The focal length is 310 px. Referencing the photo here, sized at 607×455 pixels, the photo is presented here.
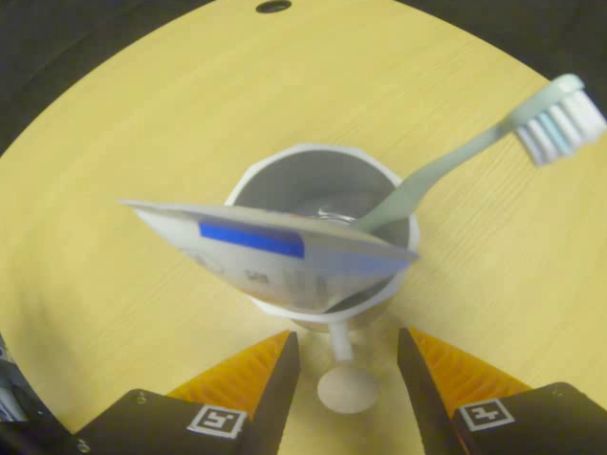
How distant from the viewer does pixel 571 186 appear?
24.2 centimetres

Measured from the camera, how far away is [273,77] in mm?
344

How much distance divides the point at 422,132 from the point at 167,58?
41.3cm

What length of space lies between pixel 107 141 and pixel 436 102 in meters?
0.41

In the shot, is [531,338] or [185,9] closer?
[531,338]

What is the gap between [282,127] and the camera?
31.0cm

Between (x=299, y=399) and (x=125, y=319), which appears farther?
(x=125, y=319)

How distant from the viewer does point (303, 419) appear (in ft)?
0.67

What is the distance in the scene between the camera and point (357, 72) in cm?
33.3

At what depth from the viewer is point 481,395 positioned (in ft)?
0.25

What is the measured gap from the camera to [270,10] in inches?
17.07

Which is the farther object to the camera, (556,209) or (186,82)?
(186,82)

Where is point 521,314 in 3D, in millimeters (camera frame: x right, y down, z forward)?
(181, 83, 209)

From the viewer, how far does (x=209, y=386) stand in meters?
0.10

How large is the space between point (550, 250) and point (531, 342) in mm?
98

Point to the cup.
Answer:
(292, 183)

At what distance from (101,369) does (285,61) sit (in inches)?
18.09

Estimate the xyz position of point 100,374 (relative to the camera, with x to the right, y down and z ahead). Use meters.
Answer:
(-0.216, 0.169, 0.239)
